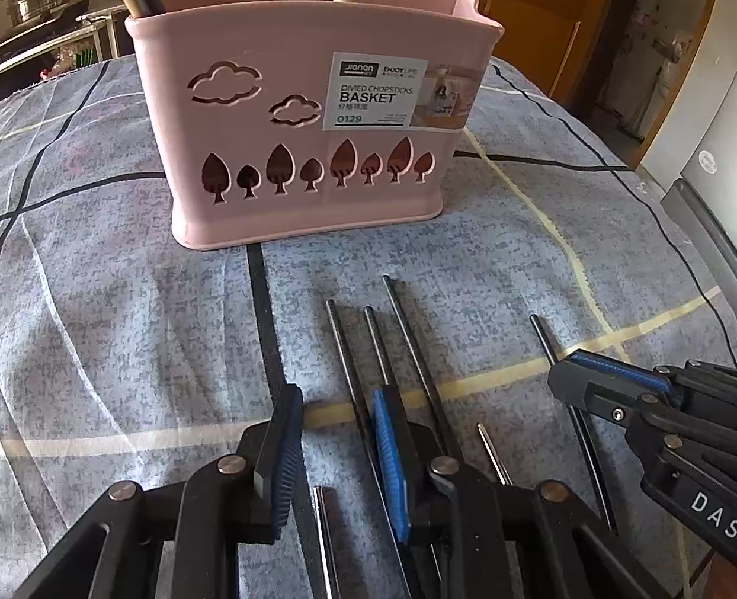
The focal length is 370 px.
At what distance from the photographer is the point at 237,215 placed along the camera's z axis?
156 mm

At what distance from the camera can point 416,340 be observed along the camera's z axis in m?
0.145

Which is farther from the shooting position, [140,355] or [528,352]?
[528,352]

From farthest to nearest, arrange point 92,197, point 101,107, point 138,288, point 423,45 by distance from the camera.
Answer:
1. point 101,107
2. point 92,197
3. point 138,288
4. point 423,45

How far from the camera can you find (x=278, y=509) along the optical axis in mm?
70

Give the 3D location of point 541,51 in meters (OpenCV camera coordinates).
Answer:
(0.781, -1.079, 1.189)

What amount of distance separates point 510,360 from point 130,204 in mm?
209

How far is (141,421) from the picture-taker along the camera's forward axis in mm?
107

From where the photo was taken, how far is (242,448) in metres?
0.087

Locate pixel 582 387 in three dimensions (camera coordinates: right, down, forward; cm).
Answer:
(8.8, 3.5, 12.7)

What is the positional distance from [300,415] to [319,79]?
118mm

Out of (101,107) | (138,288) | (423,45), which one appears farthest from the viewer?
(101,107)

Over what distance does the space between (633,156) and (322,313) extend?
3.449 metres

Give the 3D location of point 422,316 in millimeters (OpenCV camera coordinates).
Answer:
(23, 7, 155)

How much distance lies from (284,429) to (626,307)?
0.665 feet

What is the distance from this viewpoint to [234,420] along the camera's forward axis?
0.116 metres

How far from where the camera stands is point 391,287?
0.159 meters

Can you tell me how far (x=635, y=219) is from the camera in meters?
0.243

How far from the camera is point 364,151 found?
152 millimetres

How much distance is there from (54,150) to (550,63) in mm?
1790

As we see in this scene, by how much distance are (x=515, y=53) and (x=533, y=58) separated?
112 mm

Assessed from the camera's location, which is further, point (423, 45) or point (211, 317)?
point (211, 317)

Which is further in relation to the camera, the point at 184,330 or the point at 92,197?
the point at 92,197
